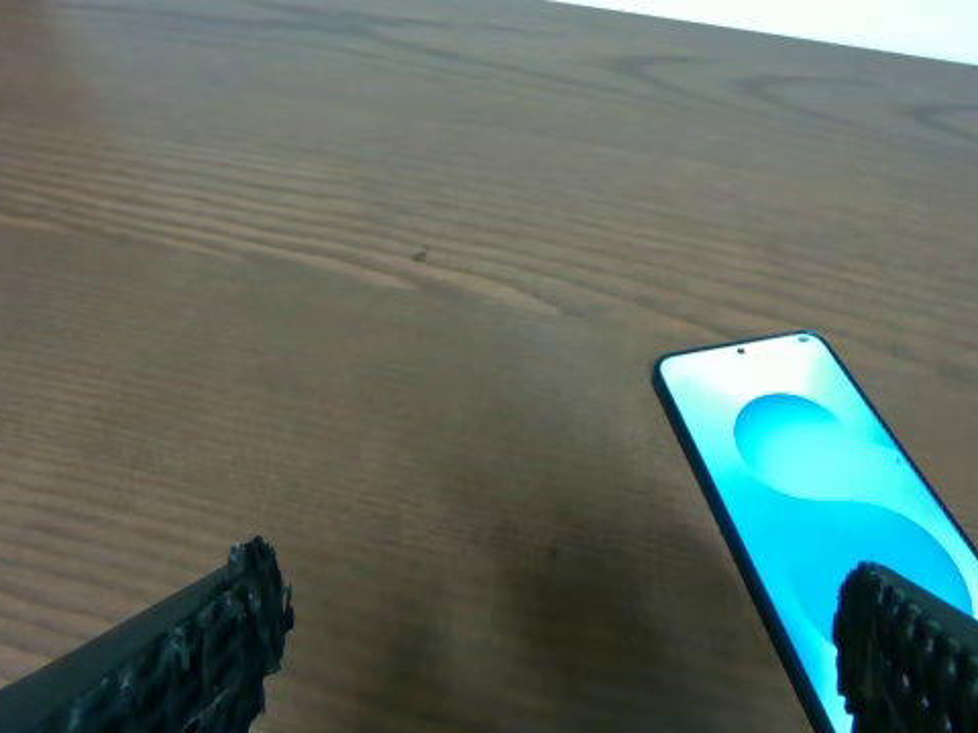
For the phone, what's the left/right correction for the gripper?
right 8.8 cm

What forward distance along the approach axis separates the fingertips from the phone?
10.5 cm

